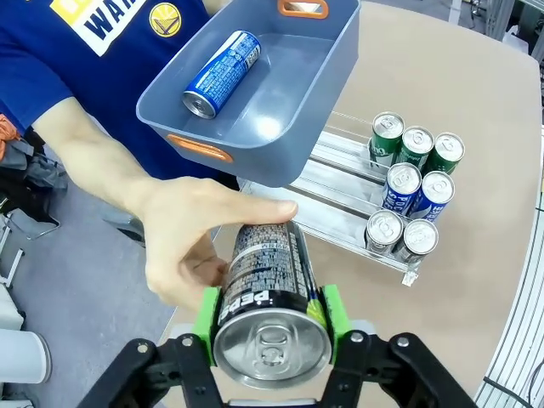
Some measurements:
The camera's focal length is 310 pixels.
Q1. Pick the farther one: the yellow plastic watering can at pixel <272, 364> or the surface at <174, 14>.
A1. Not in frame

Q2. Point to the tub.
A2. <324, 102>

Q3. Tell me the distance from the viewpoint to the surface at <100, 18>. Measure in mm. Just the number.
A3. 330

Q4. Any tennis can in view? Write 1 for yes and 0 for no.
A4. 0

